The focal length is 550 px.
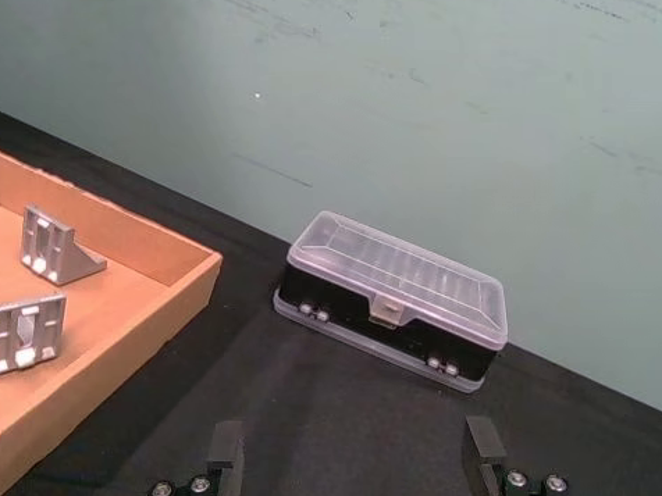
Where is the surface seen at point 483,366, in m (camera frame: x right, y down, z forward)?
(0.101, 0.079, 0.367)

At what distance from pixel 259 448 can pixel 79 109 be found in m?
0.711

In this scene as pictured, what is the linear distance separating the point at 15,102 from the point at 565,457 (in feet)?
2.936

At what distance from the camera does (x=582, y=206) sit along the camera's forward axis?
646 mm

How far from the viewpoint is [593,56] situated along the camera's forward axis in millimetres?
589

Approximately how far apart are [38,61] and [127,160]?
0.200 metres

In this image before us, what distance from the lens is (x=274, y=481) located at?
0.858ft

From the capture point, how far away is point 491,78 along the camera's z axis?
24.68 inches

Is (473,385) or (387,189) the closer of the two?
(473,385)

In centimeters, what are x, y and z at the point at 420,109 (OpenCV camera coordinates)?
(10.8, -16.8, 66.3)

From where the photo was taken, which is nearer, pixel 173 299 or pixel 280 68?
pixel 173 299

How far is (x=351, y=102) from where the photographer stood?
2.251ft

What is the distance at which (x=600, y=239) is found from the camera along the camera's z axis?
2.144 ft

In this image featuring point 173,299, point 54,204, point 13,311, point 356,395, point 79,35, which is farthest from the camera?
point 79,35

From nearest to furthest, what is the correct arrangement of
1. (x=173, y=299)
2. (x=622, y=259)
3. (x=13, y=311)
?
1. (x=13, y=311)
2. (x=173, y=299)
3. (x=622, y=259)

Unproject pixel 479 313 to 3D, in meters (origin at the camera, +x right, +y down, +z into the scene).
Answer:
(0.101, 0.045, 0.380)

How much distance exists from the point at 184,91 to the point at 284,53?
0.159 metres

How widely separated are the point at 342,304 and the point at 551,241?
0.403 m

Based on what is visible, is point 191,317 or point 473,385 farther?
point 473,385

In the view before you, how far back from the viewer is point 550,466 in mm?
342

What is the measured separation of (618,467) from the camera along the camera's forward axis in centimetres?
36.3

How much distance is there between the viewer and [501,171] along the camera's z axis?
2.168 feet

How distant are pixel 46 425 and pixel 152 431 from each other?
55mm
